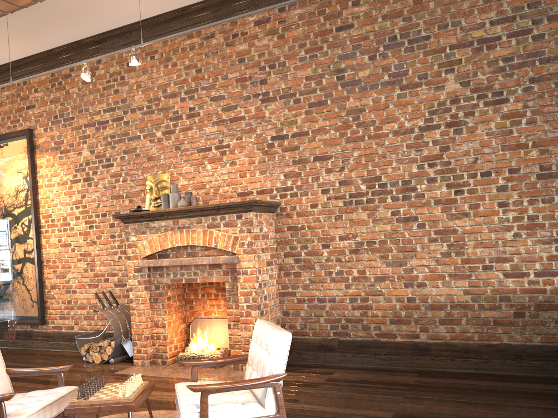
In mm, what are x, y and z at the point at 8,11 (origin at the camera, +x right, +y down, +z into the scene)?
(-2477, -1799, 4672)

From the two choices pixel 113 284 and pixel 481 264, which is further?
pixel 113 284

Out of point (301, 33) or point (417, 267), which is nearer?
point (417, 267)

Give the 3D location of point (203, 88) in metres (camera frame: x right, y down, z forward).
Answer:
(-0.95, -1.51, 6.36)

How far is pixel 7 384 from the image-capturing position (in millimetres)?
3580

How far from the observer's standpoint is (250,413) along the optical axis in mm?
2978

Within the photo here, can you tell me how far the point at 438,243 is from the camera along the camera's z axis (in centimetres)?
506

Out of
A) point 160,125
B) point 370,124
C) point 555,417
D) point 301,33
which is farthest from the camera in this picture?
point 160,125

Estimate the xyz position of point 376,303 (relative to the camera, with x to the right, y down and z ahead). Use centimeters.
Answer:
(106, 102, 530)

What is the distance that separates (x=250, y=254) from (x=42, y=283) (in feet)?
13.1

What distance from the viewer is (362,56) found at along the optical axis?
5494mm

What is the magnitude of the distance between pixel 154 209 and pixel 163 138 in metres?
0.94

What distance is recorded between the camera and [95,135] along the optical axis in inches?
280

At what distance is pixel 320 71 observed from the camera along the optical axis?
18.7 ft

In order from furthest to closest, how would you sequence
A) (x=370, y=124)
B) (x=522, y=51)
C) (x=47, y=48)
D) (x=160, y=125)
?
(x=47, y=48) > (x=160, y=125) > (x=370, y=124) > (x=522, y=51)

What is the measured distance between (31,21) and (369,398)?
6029mm

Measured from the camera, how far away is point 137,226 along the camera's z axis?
19.8ft

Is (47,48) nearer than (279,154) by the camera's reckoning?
No

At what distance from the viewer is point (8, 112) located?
791cm

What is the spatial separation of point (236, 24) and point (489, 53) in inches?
115

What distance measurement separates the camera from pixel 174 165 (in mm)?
6510

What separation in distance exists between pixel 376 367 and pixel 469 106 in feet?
9.41

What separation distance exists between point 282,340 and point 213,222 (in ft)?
8.90
